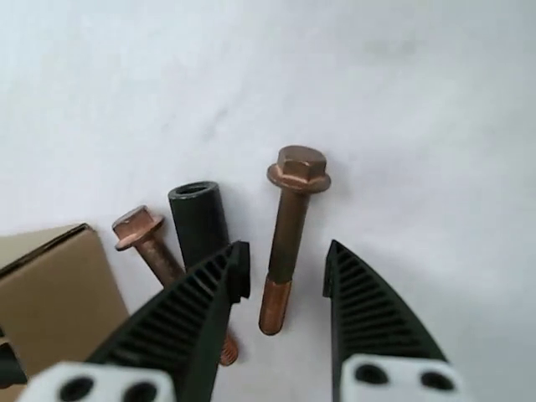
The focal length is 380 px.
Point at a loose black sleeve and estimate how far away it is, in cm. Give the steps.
Location: (200, 219)
Edges: (176, 229), (225, 217)
Apparent size = sqrt((225 - 176)**2 + (229 - 217)**2) = 50 px
Real size ~ 1.9 cm
Distance from the camera = focal length * real size / apparent size = 380 * 1.9 / 50 = 14.4 cm
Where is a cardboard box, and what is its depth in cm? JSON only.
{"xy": [47, 294], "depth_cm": 14.1}
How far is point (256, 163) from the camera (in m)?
0.15
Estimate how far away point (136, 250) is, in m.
0.17
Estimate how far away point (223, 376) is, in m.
0.18
